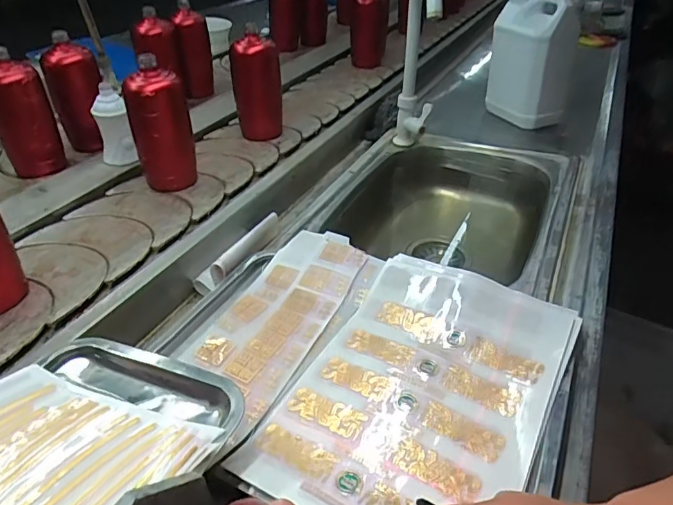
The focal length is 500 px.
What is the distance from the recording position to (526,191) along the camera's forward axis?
850 millimetres

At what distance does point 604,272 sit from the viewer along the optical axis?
59.7cm

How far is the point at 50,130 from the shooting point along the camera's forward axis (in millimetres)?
789

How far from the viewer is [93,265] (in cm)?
60.4

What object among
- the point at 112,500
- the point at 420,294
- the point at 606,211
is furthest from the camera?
the point at 606,211

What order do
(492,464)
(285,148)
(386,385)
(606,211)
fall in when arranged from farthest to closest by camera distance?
(285,148) > (606,211) > (386,385) > (492,464)

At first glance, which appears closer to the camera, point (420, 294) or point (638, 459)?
point (420, 294)

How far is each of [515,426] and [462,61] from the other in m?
1.68

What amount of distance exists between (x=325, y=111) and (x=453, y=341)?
0.65 m

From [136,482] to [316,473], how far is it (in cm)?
13.1

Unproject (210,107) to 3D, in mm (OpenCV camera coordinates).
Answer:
(-264, -303, 1038)

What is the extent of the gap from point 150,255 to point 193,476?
1.215 ft

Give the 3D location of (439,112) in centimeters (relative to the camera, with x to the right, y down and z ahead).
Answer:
(23.2, -31.4, 111.8)

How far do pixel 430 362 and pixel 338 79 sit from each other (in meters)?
0.89

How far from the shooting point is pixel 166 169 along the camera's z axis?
730 millimetres

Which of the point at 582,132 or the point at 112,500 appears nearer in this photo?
the point at 112,500

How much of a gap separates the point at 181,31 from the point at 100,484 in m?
0.96

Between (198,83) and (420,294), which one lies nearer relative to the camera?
(420,294)

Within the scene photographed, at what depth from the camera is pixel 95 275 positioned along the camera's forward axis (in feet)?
1.92

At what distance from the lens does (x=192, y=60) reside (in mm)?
1103

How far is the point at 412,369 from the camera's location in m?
0.47

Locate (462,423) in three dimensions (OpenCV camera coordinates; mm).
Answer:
(106, 145, 420)

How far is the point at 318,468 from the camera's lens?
1.284 ft
